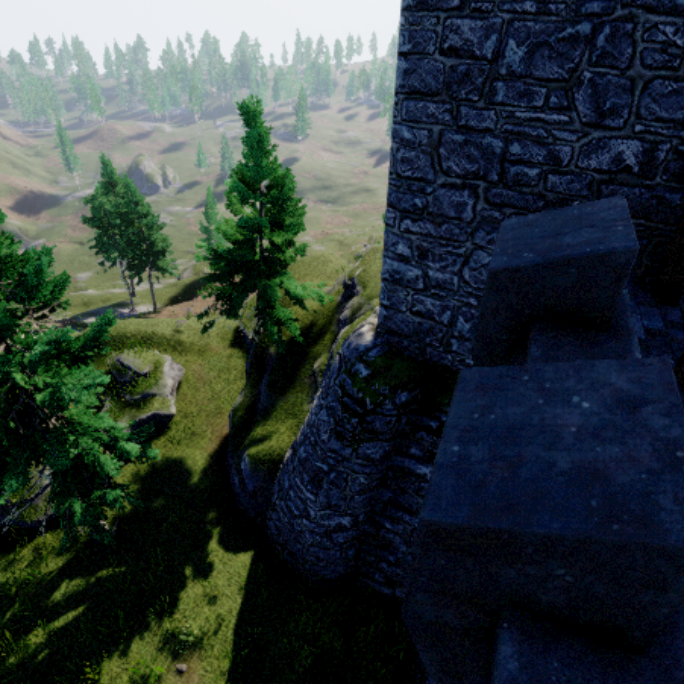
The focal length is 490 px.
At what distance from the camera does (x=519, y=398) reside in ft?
10.8

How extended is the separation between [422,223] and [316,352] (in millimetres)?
10196

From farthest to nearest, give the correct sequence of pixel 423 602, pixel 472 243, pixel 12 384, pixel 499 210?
pixel 12 384, pixel 472 243, pixel 499 210, pixel 423 602

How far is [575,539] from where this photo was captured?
2.45 m

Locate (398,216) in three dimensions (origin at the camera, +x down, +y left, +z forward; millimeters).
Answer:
(-2451, -1074, 9114)

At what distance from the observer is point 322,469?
1248 cm

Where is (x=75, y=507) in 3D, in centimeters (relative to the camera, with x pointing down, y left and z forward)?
(380, 628, 1178)

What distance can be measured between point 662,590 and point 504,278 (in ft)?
10.4

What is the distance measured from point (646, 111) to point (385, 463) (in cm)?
884

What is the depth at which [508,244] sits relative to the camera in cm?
531

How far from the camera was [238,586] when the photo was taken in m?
14.5

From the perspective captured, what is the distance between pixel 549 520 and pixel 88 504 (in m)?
12.1

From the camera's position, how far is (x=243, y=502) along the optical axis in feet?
53.5

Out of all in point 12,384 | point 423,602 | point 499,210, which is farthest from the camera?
point 12,384

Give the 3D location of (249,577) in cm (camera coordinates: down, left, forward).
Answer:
(660, 267, 1473)

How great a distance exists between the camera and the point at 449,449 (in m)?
3.15

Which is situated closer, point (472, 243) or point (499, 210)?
point (499, 210)

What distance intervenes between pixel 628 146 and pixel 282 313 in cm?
1269

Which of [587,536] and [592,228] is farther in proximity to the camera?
[592,228]

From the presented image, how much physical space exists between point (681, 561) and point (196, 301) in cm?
4860

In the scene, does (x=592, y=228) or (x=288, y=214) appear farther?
(x=288, y=214)

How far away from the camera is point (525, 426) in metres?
3.08

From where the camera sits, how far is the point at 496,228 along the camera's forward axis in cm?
841
